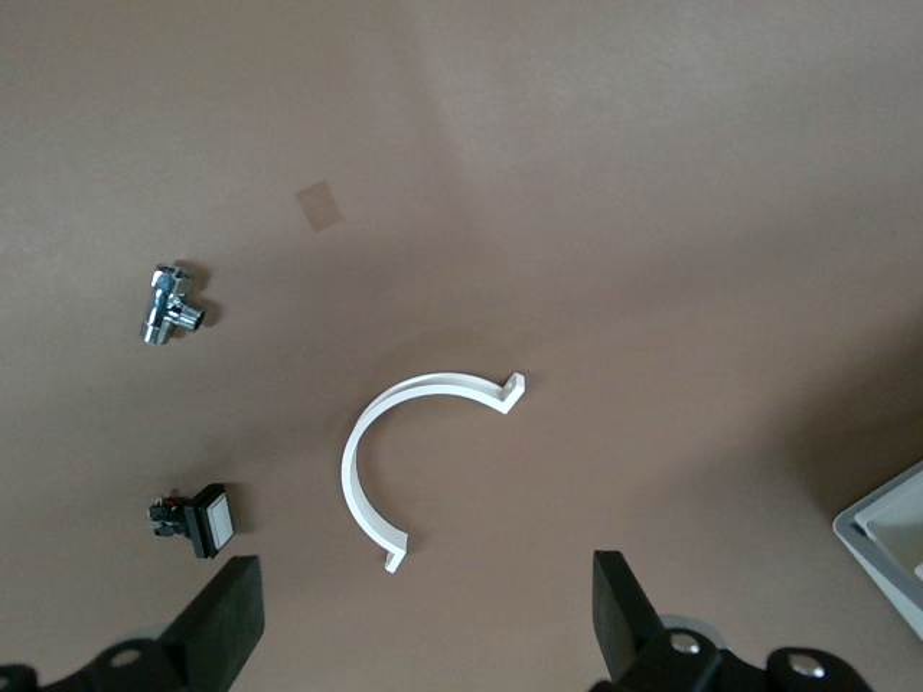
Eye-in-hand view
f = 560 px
[request] Based on the wrist camera, what up or down move of the end effector aligns it with the metal fitting seen at [173, 303]?
[reply] In the eye-in-hand camera, the up/down gap between the gripper's aim and the metal fitting seen at [173, 303] is 0.08 meters up.
[request] Which side of the fingers is the metal fitting seen at [173, 303] on, and how far over?
[reply] Seen from the wrist camera, the metal fitting seen at [173, 303] is offset from the fingertips by 0.20 meters left.
[request] L/R offset to the white curved clip seen at [349, 456] from the tips?
[reply] The lateral shift required before the jaws line up with the white curved clip seen at [349, 456] is 0.08 meters left.
